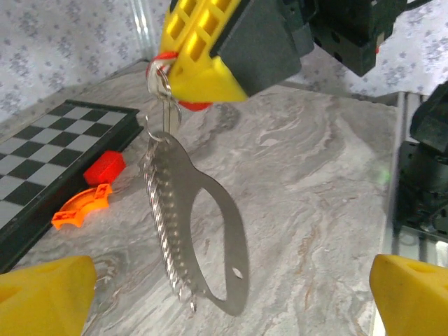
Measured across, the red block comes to 1.5 inches.
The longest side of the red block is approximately 2.6 inches.
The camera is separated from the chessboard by 16.9 inches.
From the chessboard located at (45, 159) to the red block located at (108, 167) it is 4.0 inches.
